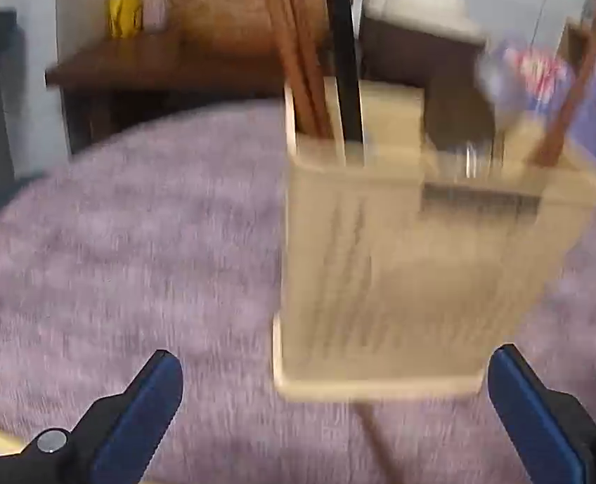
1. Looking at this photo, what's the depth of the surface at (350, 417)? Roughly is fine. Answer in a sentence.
The surface at (350, 417) sits about 9 in away.
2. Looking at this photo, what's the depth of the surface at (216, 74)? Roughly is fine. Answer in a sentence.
The surface at (216, 74) sits about 28 in away.
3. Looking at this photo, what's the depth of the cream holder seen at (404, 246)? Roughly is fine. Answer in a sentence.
The cream holder seen at (404, 246) sits about 7 in away.
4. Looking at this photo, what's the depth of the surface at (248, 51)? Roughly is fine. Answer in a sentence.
The surface at (248, 51) sits about 29 in away.
